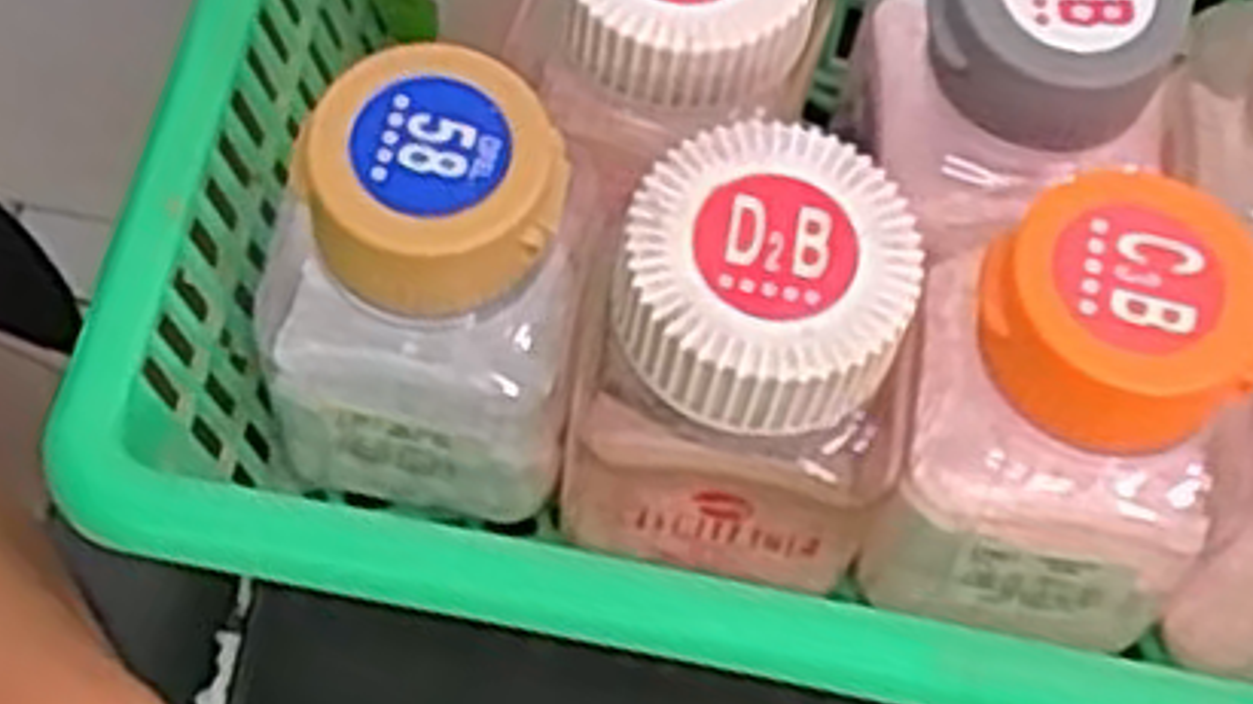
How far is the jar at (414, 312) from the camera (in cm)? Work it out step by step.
Endpoints: (423, 42), (426, 511)
Physical size ≈ 5.9 cm
Size in the image = sqrt((426 - 423)^2 + (511 - 42)^2) = 469 px
Focal length ≈ 1830 px
Depth = focal length * physical size / size in the image = 1830 * 5.9 / 469 = 23.0 cm
